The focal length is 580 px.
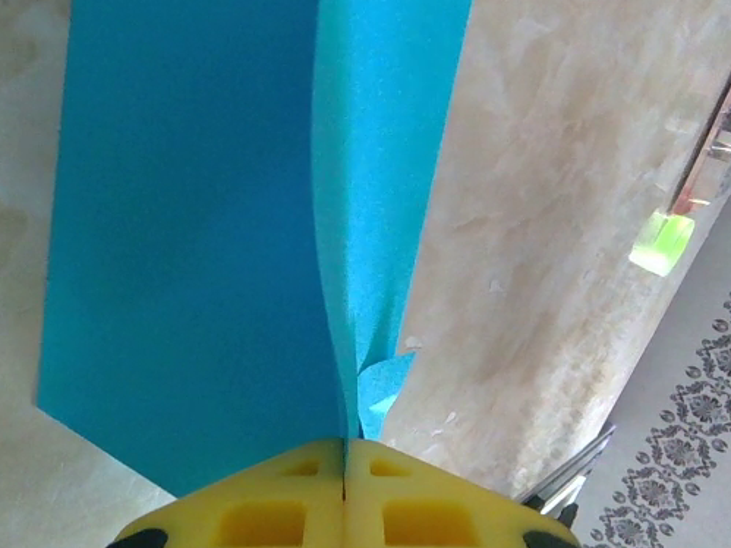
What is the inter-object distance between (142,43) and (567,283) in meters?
0.273

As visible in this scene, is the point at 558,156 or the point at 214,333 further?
the point at 558,156

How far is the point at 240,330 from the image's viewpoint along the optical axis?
0.336 feet

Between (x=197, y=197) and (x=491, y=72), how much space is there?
10.8cm

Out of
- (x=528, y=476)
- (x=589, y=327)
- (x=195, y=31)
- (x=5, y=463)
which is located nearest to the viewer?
(x=195, y=31)

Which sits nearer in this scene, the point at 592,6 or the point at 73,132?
the point at 73,132

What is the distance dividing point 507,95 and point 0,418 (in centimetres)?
15.8

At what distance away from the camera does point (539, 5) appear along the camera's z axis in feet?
0.558

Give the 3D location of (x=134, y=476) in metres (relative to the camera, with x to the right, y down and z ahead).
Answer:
(-0.055, 0.049, 0.136)

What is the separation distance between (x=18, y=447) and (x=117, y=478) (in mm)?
30

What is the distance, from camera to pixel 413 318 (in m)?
0.203

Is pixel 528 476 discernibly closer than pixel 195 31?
No

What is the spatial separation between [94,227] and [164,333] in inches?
0.89

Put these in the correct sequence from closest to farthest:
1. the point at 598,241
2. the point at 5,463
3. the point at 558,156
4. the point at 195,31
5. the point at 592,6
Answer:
the point at 195,31 → the point at 5,463 → the point at 592,6 → the point at 558,156 → the point at 598,241

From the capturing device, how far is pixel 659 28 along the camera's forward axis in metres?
0.245

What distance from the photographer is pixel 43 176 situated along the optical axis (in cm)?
8.8

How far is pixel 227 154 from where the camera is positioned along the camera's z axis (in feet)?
0.301

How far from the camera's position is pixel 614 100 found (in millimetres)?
245

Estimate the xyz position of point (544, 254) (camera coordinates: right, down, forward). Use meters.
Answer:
(0.081, -0.009, 0.267)

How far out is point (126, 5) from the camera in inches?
3.17

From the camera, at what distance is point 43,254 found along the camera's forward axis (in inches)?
3.71

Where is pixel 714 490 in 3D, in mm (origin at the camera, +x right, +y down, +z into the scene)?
(379, 235, 646)

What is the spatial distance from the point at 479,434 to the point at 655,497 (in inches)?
18.86
